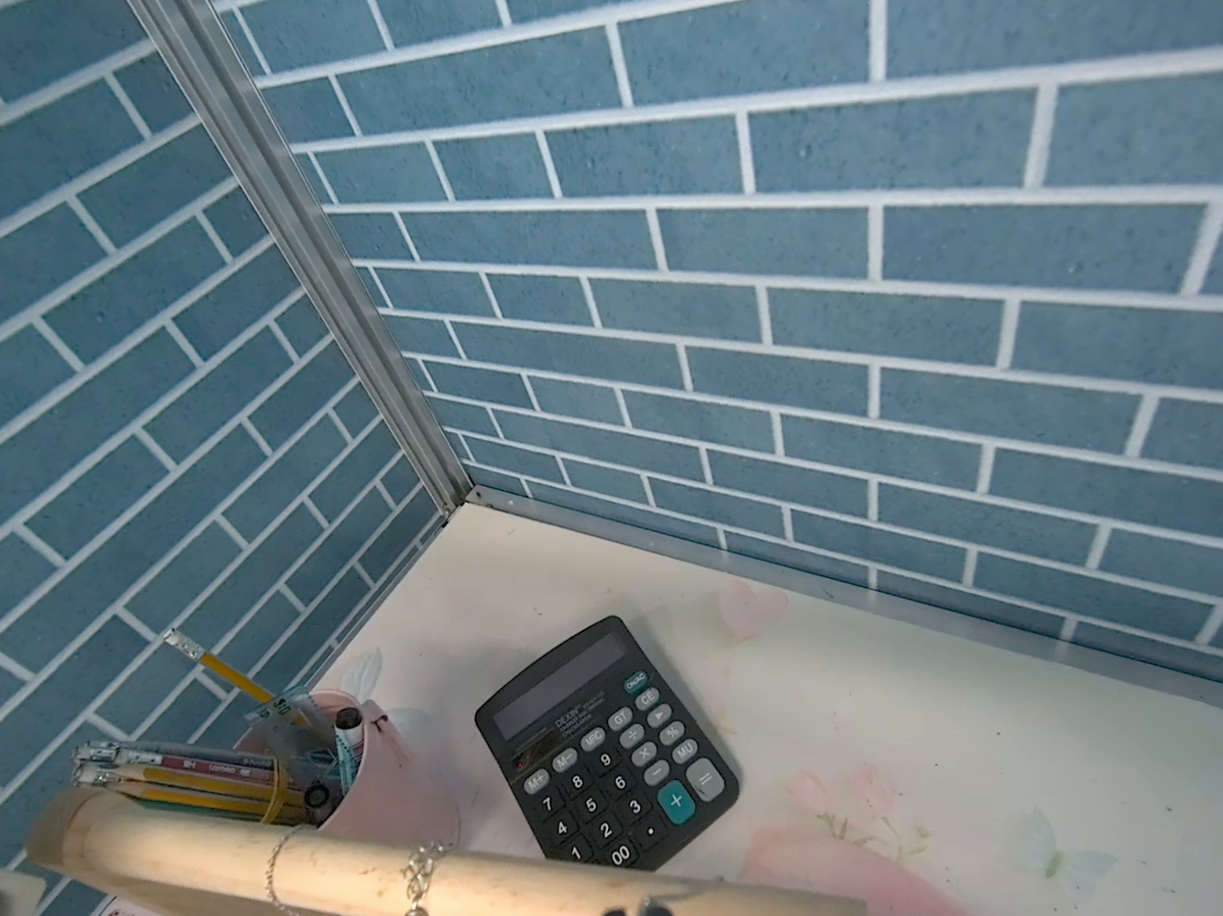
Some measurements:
width of the black calculator at pixel (622, 783) (cm)?
Best guess: 12.0 cm.
